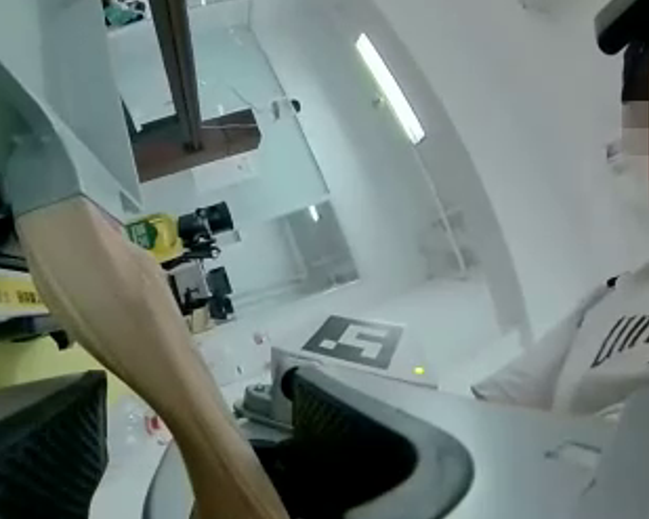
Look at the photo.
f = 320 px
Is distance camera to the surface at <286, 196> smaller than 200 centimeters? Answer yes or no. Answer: no
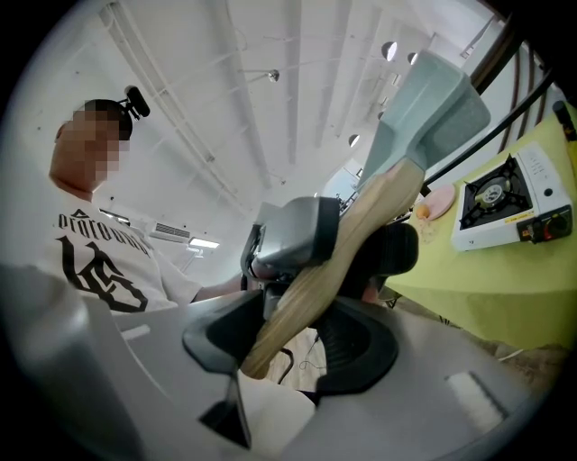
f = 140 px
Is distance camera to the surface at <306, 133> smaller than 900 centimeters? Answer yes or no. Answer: yes
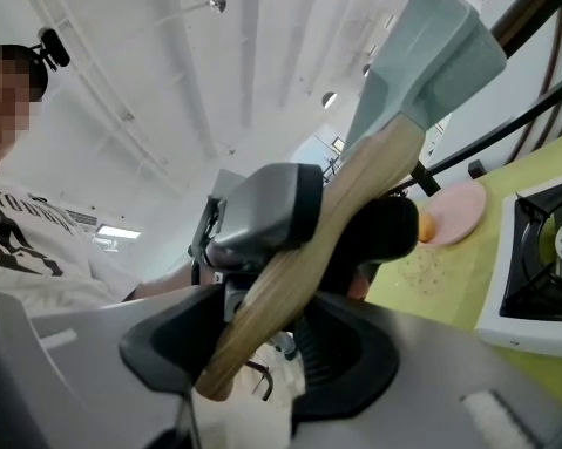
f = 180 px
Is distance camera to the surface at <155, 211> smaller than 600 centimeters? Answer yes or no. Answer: yes
